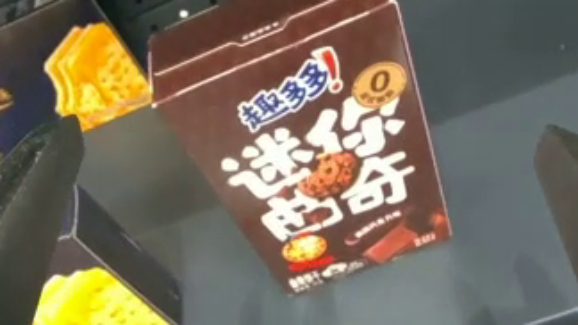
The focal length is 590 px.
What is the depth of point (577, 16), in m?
0.369
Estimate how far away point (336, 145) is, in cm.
23.0
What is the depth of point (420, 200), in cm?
27.1
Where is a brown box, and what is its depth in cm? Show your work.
Pixel: (284, 84)
Opposite edges: (204, 170), (415, 88)
Span in the image = √((415 − 204)² + (170 − 88)²) = 226 px
True span ≈ 8.6 cm
Distance = focal length × true span ÷ span in the image = 590 × 8.6 ÷ 226 = 22.5 cm
